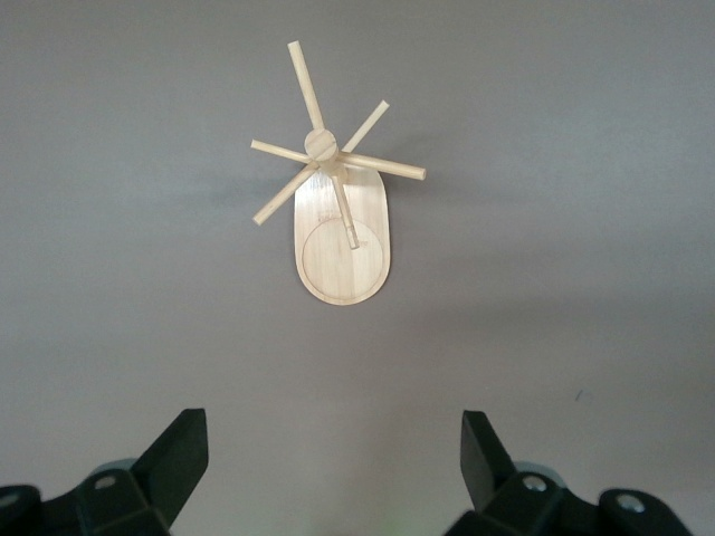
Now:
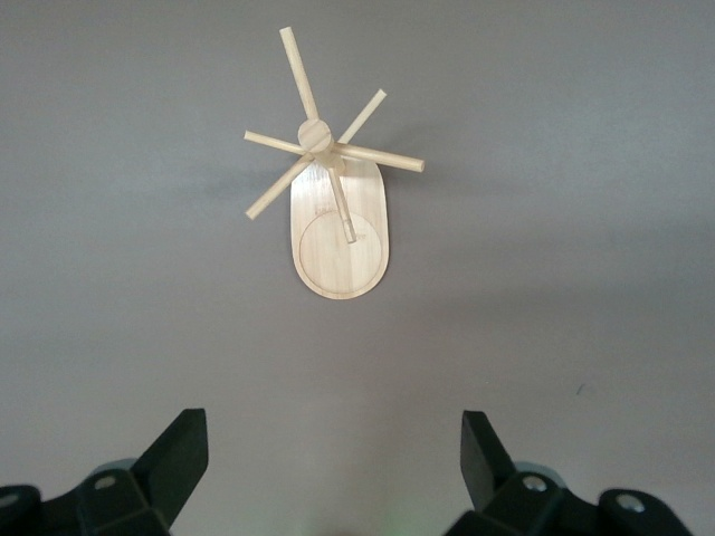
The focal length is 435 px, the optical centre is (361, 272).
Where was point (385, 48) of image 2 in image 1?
[388, 60]
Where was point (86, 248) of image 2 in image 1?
[93, 253]
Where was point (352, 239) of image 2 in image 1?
[355, 245]
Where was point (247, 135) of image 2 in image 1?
[254, 144]
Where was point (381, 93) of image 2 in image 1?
[384, 104]
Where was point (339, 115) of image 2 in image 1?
[342, 124]
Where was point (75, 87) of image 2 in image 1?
[86, 96]
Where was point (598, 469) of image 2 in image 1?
[596, 475]
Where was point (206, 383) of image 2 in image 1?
[209, 387]
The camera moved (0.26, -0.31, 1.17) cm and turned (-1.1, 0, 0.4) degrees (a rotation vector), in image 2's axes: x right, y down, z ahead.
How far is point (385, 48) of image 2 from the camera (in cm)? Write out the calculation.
Match in image 1: (388, 60)
Lens distortion: small
With the camera's turn undone = (388, 60) rotated by (1.1, 0, -0.4) degrees = (387, 49)
Shift in x = 387 − 385 = 2 px, too small to triangulate
Depth by eye ≈ 58.9 cm
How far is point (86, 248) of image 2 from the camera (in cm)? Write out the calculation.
Match in image 1: (93, 253)
Lens distortion: small
With the camera's turn undone = (93, 253) rotated by (1.1, 0, -0.4) degrees = (93, 246)
Shift in x = 93 − 86 = 7 px, too small to triangulate
Depth by eye ≈ 63.1 cm
